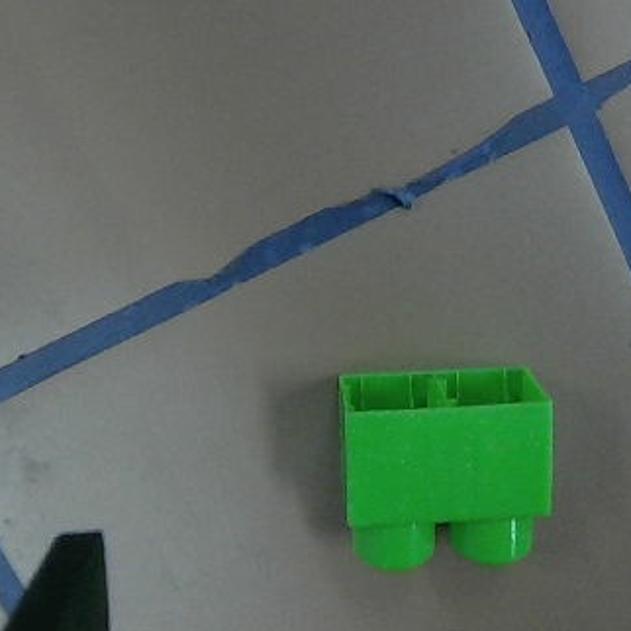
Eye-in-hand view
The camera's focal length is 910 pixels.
Are my finger tips less than 7.8 inches off from the green block?
[A] No
[B] Yes
[B] Yes
